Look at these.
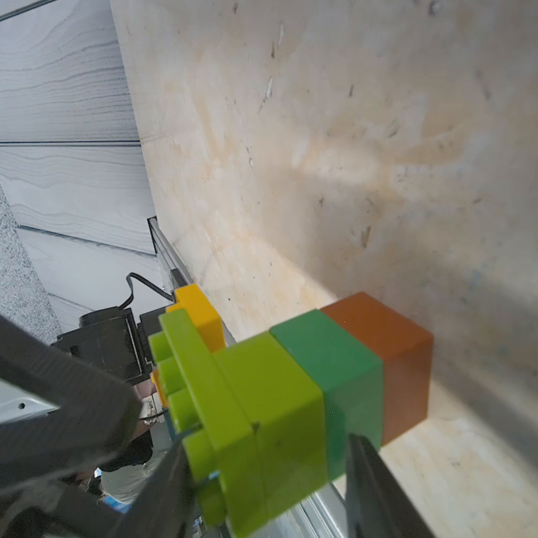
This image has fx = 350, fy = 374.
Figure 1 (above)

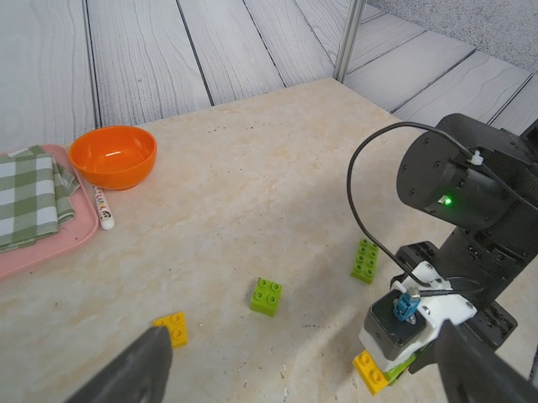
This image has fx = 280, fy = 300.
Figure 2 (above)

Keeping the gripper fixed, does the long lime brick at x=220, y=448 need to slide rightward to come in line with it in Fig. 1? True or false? True
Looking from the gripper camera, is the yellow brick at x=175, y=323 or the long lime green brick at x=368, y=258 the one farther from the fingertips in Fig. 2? long lime green brick
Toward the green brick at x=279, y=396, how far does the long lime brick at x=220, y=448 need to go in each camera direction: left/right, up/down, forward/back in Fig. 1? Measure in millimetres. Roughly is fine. right: 12, up: 5, forward: 10
